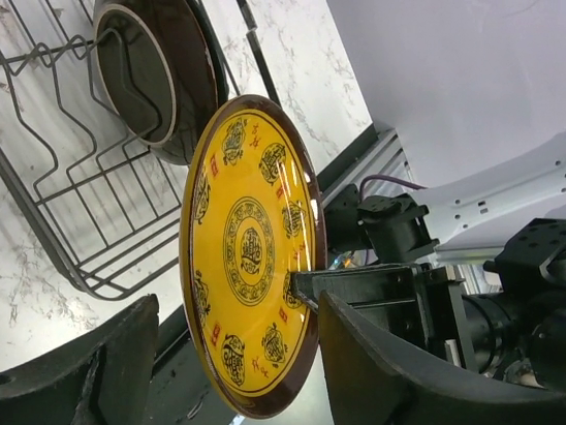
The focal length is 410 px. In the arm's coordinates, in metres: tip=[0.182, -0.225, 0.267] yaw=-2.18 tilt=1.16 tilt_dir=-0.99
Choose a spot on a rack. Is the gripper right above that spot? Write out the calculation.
Rack: pixel (96, 196)
Going straight down, the gripper lands at: (194, 301)
Gap right in the image ≈ 0.040 m (measured parallel to the ground, though from here the point appears left of the landing spot)
Gap up in the image ≈ 0.100 m
Image right, in the arm's axes = (cos(yaw), sin(yaw)) = (cos(-2.18), sin(-2.18)) = (-0.572, -0.820)
Image up, in the arm's axes = (-sin(yaw), cos(yaw)) = (0.820, -0.572)
Move = gap right × image right + gap up × image up = 0.040 × (-0.572, -0.820) + 0.100 × (0.820, -0.572) = (0.059, -0.090) m
Goal = tip + move = (0.182, -0.225) + (0.059, -0.090) = (0.241, -0.315) m
Length of the move = √(0.059² + (-0.090)²) = 0.108 m
Lined up (within 0.02 m)? 0.108 ≥ 0.02, so no
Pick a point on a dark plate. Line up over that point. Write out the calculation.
Dark plate: pixel (156, 71)
Going straight down, the gripper lands at: (194, 301)
Gap right in the image ≈ 0.039 m (measured parallel to the ground, though from here the point appears left of the landing spot)
Gap up in the image ≈ 0.172 m
Image right, in the arm's axes = (cos(yaw), sin(yaw)) = (cos(-2.18), sin(-2.18)) = (-0.572, -0.820)
Image up, in the arm's axes = (-sin(yaw), cos(yaw)) = (0.820, -0.572)
Move = gap right × image right + gap up × image up = 0.039 × (-0.572, -0.820) + 0.172 × (0.820, -0.572) = (0.119, -0.130) m
Goal = tip + move = (0.182, -0.225) + (0.119, -0.130) = (0.301, -0.355) m
Length of the move = √(0.119² + (-0.130)²) = 0.176 m
Lined up already (within 0.02 m)? 0.176 ≥ 0.02, so no
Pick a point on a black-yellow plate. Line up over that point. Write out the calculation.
Black-yellow plate: pixel (252, 226)
Going straight down, the gripper lands at: (194, 301)
Gap right in the image ≈ 0.043 m
Gap up in the image ≈ 0.038 m
Image right, in the arm's axes = (cos(yaw), sin(yaw)) = (cos(-2.18), sin(-2.18)) = (-0.572, -0.820)
Image up, in the arm's axes = (-sin(yaw), cos(yaw)) = (0.820, -0.572)
Move = gap right × image right + gap up × image up = 0.043 × (-0.572, -0.820) + 0.038 × (0.820, -0.572) = (0.007, -0.057) m
Goal = tip + move = (0.182, -0.225) + (0.007, -0.057) = (0.189, -0.282) m
Length of the move = √(0.007² + (-0.057)²) = 0.057 m
Lined up already (within 0.02 m)? 0.057 ≥ 0.02, so no
